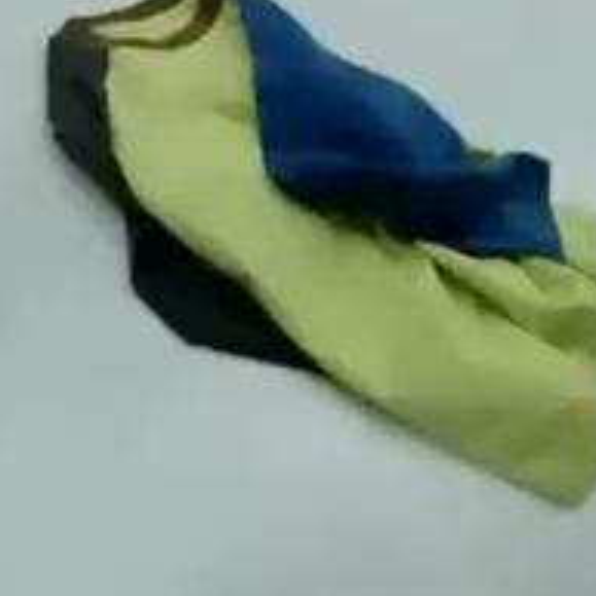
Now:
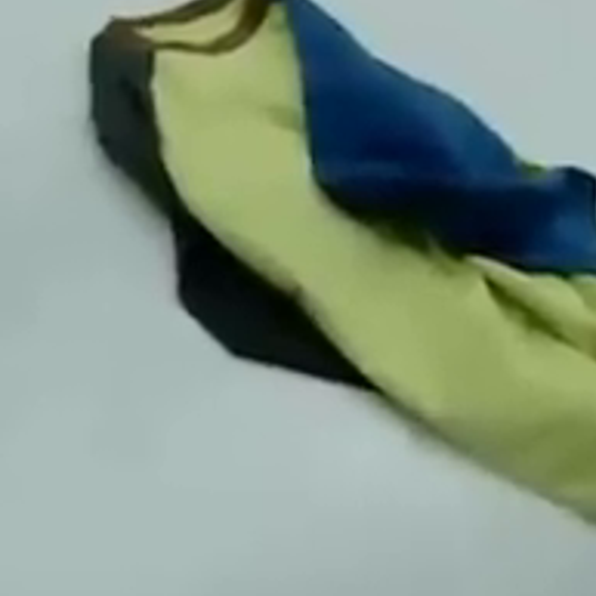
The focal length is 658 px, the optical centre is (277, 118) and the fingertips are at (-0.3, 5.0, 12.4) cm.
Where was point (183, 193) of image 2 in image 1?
[136, 186]
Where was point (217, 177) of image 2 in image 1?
[170, 171]
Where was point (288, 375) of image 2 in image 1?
[240, 361]
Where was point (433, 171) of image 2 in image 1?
[382, 160]
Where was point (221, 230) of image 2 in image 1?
[174, 222]
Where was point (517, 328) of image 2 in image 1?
[466, 311]
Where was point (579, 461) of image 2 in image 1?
[534, 442]
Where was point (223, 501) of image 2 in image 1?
[181, 488]
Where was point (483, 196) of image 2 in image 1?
[431, 183]
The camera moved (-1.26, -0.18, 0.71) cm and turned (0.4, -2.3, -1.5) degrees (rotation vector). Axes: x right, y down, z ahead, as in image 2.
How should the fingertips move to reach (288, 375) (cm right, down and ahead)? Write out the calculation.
Match in image 1: (240, 361)
Lens distortion: too large to triangulate
Depth ≈ 27.4 cm
Right of the camera ≈ 0.5 cm
Down from the camera ≈ 11.3 cm
From the fingertips = (right, down, depth) - fingertips = (0.5, 11.3, 27.4) - (-0.3, 5.0, 12.4) = (0.8, 6.3, 15.0) cm
Would the fingertips close on that exact spot? no
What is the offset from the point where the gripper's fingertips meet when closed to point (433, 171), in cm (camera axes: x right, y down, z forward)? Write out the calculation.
Match in image 1: (382, 160)
Lens distortion: too large to triangulate
Depth ≈ 37.6 cm
Right of the camera ≈ 9.1 cm
Down from the camera ≈ 3.1 cm
From the fingertips = (right, down, depth) - fingertips = (9.1, 3.1, 37.6) - (-0.3, 5.0, 12.4) = (9.4, -1.9, 25.2) cm
Would the fingertips close on that exact spot? no
